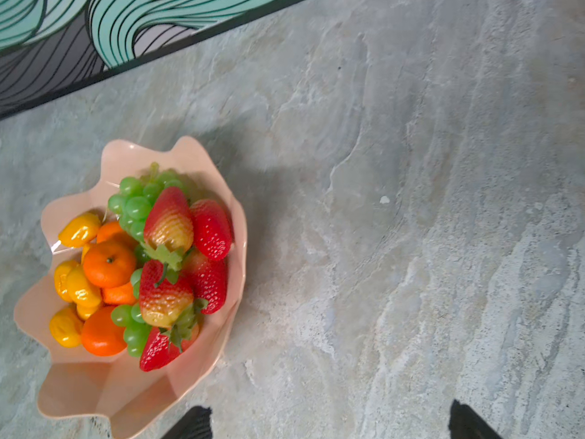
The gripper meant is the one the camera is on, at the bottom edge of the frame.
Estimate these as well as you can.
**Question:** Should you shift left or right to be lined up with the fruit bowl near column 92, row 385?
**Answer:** left

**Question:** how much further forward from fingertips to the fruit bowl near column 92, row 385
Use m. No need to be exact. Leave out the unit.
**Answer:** 0.14

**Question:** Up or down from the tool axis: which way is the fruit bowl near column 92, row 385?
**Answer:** down

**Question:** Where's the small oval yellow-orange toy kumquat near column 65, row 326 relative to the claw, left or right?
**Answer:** left

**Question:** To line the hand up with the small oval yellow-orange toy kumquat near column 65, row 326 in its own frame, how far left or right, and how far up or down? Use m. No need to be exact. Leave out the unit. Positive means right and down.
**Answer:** [-0.25, 0.11]

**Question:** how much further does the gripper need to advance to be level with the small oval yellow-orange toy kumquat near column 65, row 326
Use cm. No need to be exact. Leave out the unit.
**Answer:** 17

